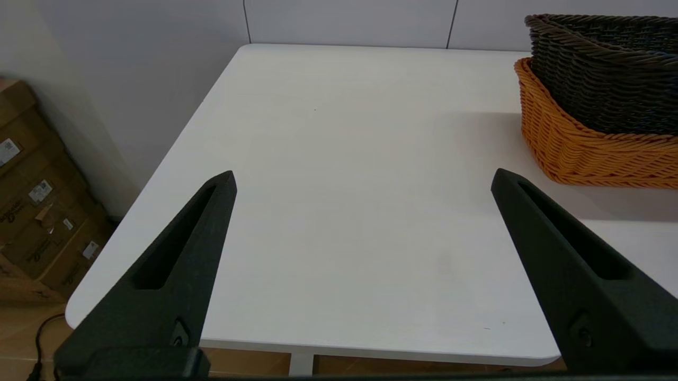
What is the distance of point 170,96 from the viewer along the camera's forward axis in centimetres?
79.1

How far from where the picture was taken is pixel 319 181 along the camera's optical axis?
0.404 meters

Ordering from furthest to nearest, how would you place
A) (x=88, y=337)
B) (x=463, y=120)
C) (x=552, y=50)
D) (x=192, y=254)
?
(x=463, y=120), (x=552, y=50), (x=192, y=254), (x=88, y=337)

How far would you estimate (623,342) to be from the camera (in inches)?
2.60

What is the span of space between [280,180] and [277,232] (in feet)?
0.261

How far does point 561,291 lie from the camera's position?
0.085 meters

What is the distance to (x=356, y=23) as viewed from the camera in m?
0.658

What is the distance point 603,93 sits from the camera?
33.7 centimetres

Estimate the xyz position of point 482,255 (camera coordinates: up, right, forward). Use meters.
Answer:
(-0.059, 0.136, 0.334)

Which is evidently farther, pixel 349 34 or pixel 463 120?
pixel 349 34

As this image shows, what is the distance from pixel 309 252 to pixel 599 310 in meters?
0.275

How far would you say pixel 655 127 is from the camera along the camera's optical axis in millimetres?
344

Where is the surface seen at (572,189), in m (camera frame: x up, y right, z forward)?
(0.006, 0.270, 0.401)

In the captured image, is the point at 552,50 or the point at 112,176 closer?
the point at 552,50

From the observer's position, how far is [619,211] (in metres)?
0.378

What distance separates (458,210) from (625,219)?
0.596 ft

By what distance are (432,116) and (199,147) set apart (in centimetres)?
33.1

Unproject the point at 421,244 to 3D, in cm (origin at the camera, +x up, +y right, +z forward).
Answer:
(-4.9, 7.7, 34.0)

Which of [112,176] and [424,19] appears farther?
[112,176]

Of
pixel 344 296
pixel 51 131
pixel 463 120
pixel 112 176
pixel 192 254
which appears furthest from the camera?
pixel 112 176

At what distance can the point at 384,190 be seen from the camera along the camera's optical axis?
0.394m

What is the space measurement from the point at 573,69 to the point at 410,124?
0.666 feet

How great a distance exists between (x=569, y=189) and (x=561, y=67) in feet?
0.459
